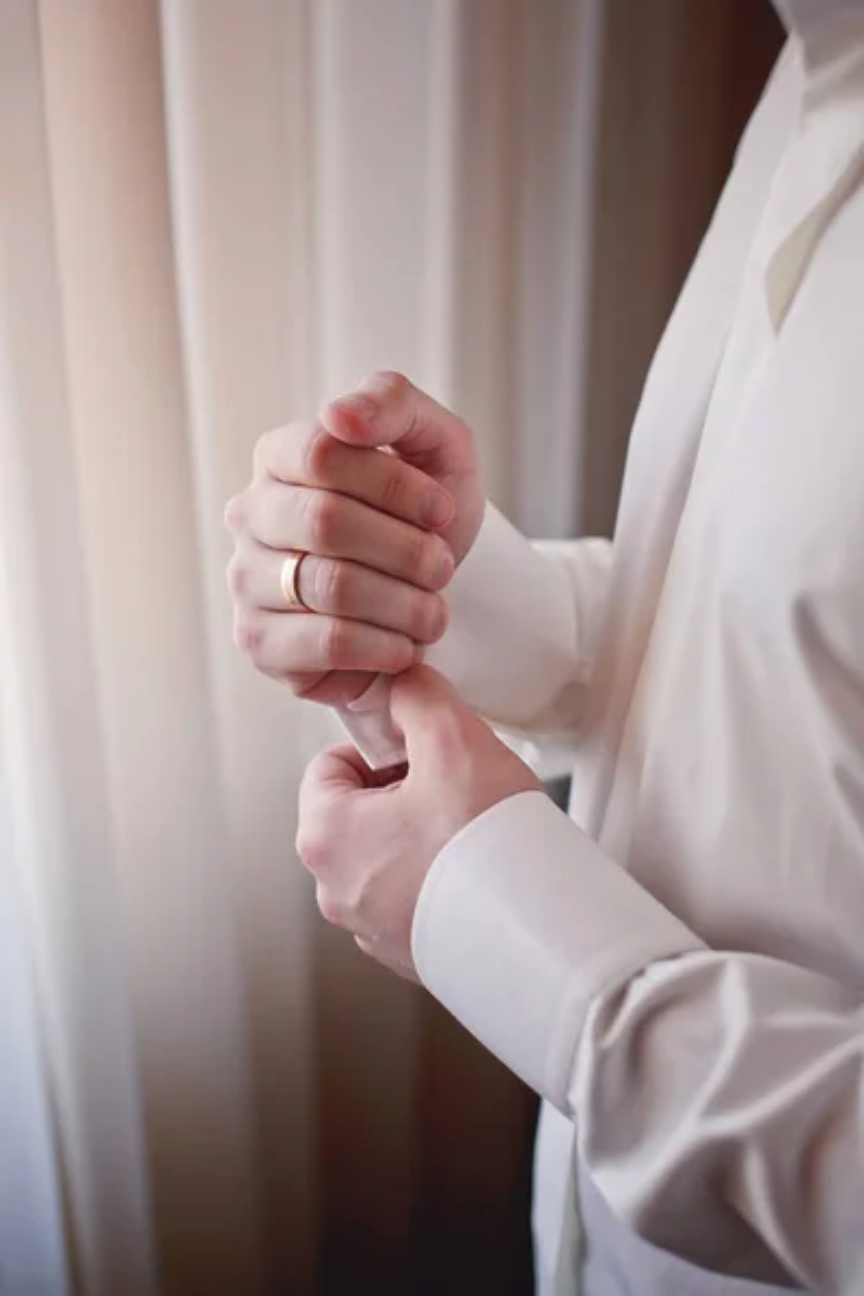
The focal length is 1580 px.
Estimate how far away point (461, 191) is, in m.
0.897
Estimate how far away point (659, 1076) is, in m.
0.587
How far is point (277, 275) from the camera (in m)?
0.837
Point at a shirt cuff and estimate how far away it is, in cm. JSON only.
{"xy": [534, 936], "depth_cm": 61.5}
